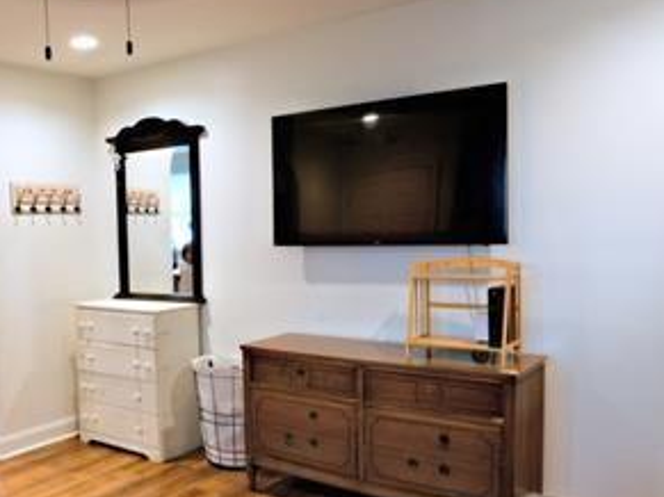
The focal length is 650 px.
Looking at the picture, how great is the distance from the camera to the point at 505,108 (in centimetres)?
322

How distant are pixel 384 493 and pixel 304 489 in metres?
0.59

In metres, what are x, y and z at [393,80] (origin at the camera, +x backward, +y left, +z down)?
(-3.53, -0.29, -0.87)

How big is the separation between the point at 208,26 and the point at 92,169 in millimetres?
1617

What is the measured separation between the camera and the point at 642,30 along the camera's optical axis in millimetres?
3011

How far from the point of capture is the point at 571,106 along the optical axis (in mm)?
3162

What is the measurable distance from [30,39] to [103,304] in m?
1.70

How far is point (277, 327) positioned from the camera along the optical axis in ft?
13.0

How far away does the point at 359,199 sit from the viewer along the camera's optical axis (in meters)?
3.52

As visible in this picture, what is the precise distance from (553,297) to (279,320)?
1.53 metres

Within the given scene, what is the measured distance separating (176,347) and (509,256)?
2031mm

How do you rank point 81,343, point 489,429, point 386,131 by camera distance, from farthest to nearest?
point 81,343 → point 386,131 → point 489,429

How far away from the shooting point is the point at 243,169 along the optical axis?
159 inches

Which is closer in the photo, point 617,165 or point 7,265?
point 617,165

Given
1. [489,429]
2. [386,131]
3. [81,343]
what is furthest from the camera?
[81,343]

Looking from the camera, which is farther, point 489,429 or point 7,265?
point 7,265

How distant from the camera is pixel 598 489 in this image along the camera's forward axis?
3.15 meters

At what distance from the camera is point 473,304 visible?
3340 mm

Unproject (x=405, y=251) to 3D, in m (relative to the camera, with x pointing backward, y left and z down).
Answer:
(-3.53, -0.35, 0.02)

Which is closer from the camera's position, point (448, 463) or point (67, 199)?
point (448, 463)

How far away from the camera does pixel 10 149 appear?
3.97m

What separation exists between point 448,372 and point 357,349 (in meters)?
0.56

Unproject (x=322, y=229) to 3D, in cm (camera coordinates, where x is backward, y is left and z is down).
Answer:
(-364, 8, -10)
